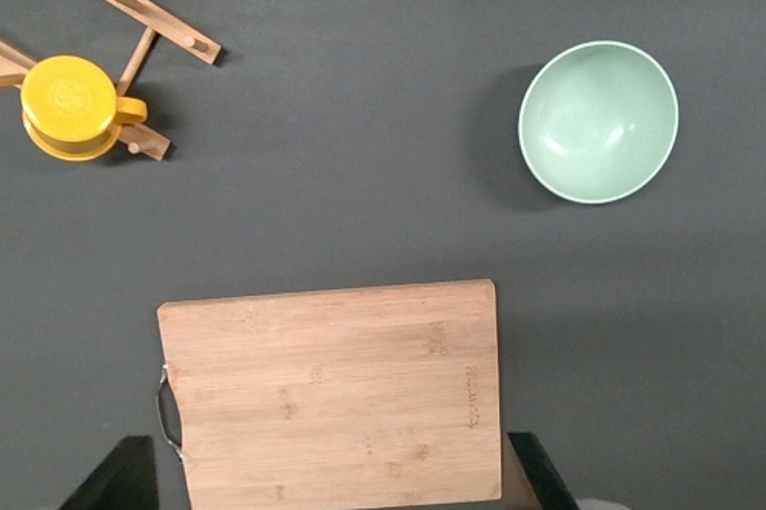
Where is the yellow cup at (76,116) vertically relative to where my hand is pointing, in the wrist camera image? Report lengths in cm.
up by 13.6 cm
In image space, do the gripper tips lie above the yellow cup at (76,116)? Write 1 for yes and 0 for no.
0
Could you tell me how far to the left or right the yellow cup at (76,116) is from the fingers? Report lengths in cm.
left by 21.5 cm
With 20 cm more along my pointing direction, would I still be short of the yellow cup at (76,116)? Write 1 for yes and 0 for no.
1
